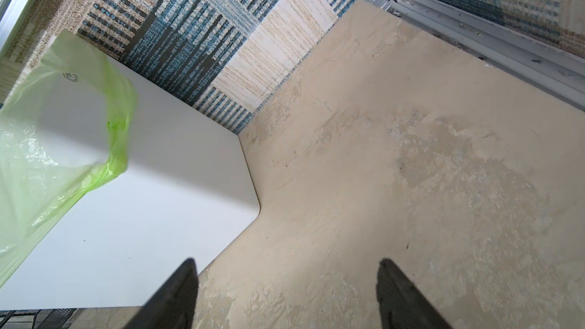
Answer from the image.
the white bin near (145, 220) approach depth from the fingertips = 18.6 cm
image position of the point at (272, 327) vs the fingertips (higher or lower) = lower
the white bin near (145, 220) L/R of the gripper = left
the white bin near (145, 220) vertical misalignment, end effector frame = 15.8 cm down
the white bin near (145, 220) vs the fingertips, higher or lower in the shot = higher
